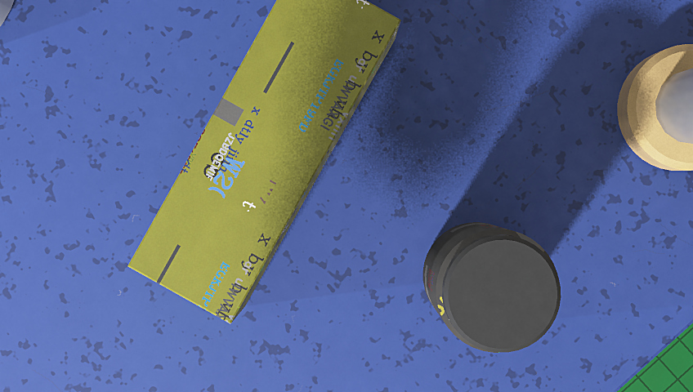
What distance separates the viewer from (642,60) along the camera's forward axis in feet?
2.482

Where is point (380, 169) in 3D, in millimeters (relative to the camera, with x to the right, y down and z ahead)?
(19, -15, 763)

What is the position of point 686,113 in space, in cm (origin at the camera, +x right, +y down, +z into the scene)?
(17.0, -4.1, 66.6)

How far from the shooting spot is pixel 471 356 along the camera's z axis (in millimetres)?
765

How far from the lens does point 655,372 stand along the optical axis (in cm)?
156.2

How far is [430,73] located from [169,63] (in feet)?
0.491

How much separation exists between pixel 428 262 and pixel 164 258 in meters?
0.149

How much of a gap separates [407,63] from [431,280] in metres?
0.143

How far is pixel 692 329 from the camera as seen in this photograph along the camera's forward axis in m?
1.562

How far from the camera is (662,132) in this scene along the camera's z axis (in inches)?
28.67

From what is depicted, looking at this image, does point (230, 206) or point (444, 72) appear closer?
point (230, 206)

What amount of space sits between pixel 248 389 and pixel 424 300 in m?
0.114

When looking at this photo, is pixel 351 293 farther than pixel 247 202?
Yes

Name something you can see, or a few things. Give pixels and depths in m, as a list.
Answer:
- box [264,150]: 0.666 m

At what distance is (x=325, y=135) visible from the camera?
666 mm

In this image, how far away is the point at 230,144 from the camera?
0.666 m

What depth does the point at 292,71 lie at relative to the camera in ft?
2.185
